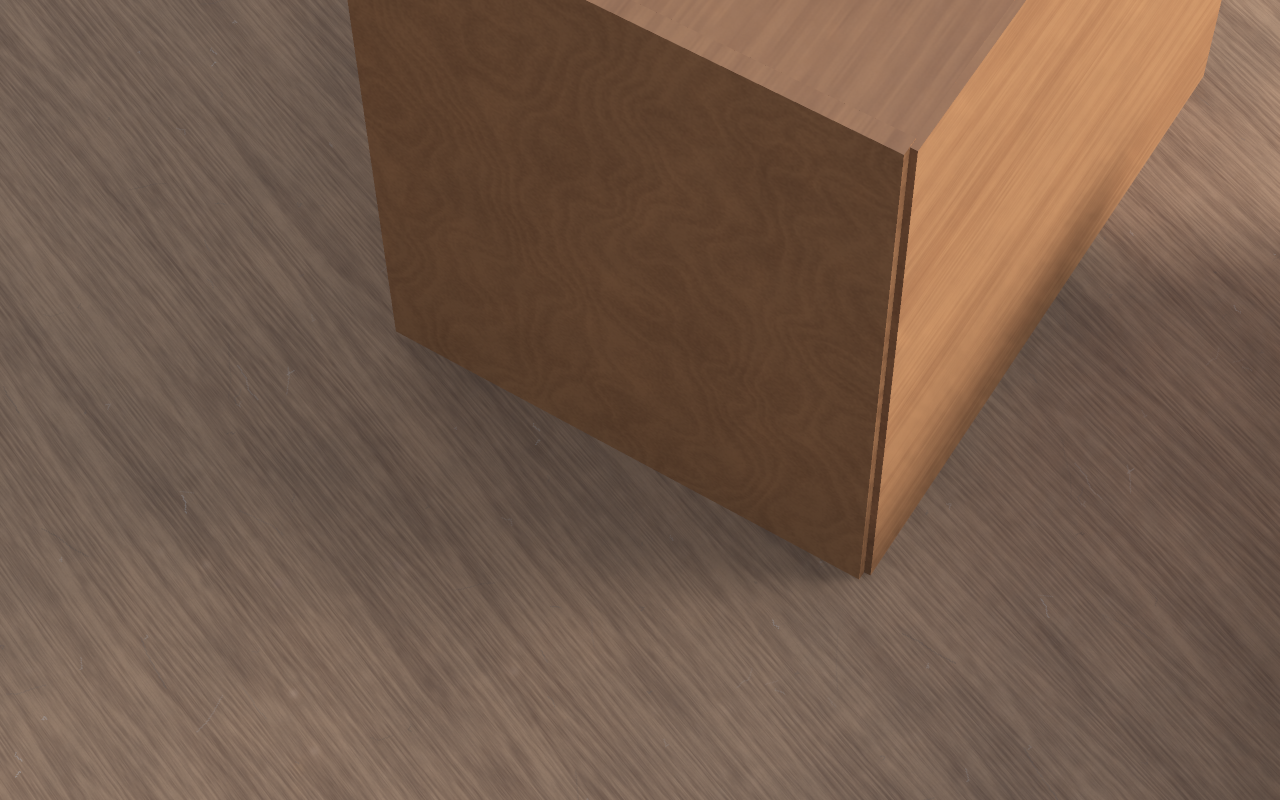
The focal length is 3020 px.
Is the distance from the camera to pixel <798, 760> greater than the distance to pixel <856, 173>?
yep

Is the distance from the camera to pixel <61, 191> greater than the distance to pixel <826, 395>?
yep

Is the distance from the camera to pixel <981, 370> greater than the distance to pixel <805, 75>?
yep

